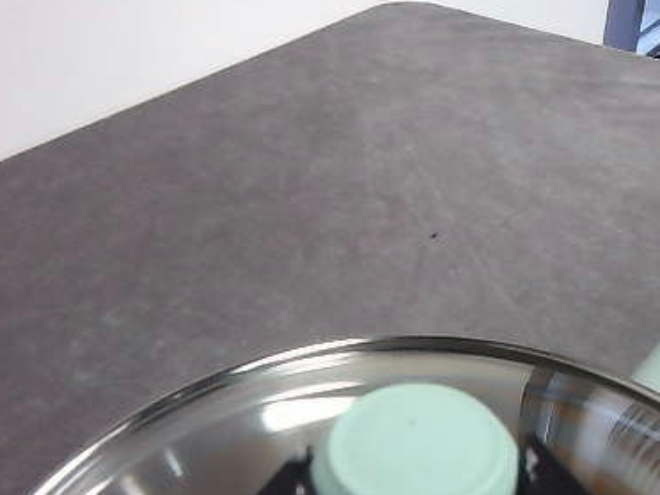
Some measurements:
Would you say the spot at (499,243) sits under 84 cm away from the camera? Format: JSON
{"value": true}

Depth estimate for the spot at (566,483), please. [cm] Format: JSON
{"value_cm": 9.9}

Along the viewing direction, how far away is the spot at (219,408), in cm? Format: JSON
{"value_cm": 17.0}

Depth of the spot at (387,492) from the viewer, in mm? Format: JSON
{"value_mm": 99}

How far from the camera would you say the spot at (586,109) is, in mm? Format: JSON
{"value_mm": 640}

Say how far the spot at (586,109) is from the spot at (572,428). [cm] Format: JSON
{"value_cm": 52.6}

